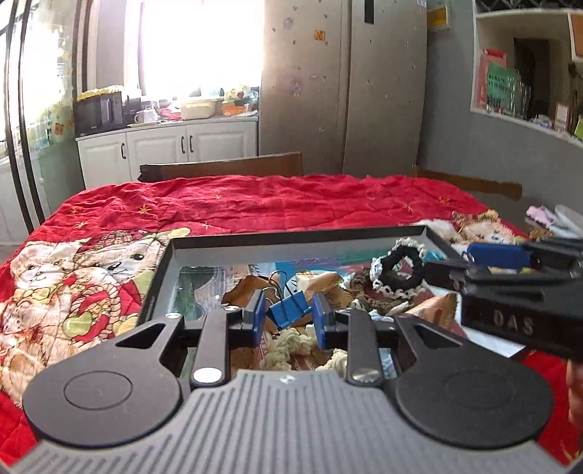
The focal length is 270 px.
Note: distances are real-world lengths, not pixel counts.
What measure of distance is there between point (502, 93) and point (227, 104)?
5.387ft

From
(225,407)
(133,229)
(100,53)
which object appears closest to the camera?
(225,407)

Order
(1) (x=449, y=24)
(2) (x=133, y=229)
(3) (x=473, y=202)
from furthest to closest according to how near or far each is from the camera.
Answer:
(1) (x=449, y=24) → (3) (x=473, y=202) → (2) (x=133, y=229)

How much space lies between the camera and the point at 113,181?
1655mm

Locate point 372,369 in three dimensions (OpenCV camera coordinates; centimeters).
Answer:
(2.2, 3.6, 6.2)

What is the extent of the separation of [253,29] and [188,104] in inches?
32.31

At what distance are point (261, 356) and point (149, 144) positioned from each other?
1786 millimetres

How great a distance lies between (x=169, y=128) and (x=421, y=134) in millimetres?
1593

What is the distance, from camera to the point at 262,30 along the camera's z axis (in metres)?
1.111

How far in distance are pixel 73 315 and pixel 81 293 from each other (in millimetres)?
35

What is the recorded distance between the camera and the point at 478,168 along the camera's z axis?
3.383ft

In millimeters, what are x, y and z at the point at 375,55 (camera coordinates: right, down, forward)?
(454, -921, 1148)

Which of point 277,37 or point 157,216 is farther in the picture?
point 277,37

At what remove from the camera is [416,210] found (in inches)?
18.19

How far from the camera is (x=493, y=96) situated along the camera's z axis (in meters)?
0.841

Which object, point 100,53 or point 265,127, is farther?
point 100,53

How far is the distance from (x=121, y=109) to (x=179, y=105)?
1.391 ft

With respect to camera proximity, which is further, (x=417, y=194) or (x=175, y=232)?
(x=417, y=194)

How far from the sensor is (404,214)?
441 millimetres

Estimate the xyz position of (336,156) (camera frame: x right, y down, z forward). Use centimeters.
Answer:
(25.5, -40.2, 139.5)

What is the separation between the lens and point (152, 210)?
418 millimetres

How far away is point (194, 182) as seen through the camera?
527 mm

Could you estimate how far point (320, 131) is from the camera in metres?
1.329
